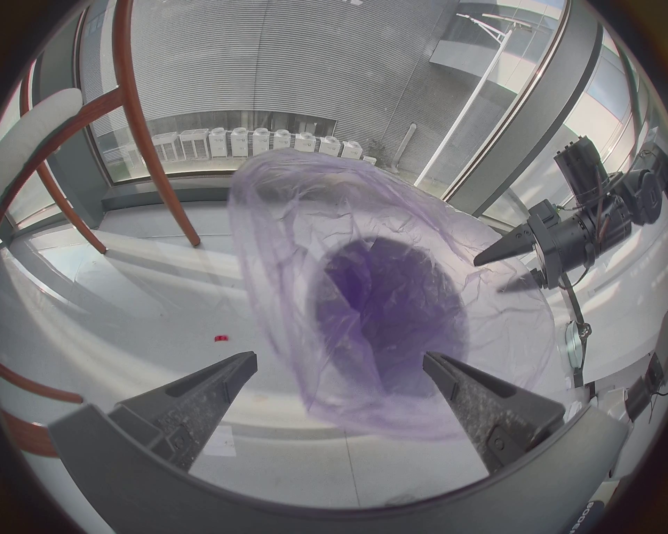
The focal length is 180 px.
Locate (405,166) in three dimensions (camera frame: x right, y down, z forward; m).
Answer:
(0.276, -0.387, 0.610)

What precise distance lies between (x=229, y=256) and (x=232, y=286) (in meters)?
0.088

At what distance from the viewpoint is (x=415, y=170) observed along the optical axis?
62.7 centimetres

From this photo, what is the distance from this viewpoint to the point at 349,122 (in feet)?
1.496

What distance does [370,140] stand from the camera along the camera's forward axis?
51.3 centimetres

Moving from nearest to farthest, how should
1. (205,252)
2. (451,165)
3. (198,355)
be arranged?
(198,355), (205,252), (451,165)

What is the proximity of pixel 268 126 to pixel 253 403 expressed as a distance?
0.697 m

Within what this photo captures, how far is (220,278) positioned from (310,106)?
0.518m

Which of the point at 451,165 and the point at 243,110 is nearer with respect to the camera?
the point at 243,110

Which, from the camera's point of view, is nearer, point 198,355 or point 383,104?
point 198,355

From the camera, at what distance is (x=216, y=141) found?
0.416 m

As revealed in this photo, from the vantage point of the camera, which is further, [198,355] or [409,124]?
[409,124]

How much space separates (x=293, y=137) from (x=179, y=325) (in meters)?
0.597

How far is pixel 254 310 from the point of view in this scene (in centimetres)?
36.5

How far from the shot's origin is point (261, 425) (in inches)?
10.28

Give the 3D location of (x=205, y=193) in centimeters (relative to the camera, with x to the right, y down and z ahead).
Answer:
(-39.5, -22.7, 46.2)

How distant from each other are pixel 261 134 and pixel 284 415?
0.710 m

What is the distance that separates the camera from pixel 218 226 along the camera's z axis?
0.454m

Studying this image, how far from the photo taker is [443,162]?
1.957ft

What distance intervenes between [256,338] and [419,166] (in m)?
0.785

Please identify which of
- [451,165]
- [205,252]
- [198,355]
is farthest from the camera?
[451,165]

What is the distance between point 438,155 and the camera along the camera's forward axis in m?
0.567

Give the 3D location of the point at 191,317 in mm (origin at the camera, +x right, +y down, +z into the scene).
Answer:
(-309, 111, 321)
